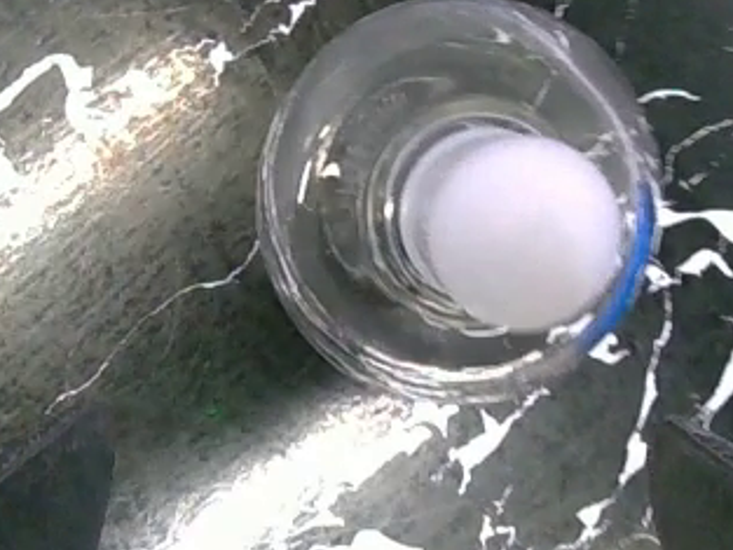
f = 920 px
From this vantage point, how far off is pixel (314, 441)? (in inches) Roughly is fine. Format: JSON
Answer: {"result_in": 9}
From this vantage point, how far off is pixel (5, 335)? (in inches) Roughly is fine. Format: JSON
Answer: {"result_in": 9}
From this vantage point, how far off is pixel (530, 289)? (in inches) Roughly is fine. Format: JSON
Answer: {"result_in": 5}
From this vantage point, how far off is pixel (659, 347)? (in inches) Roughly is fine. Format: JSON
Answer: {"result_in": 9}
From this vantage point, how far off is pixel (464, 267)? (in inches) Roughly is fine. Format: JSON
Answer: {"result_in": 5}
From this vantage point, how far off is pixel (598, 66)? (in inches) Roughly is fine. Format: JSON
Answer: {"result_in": 7}
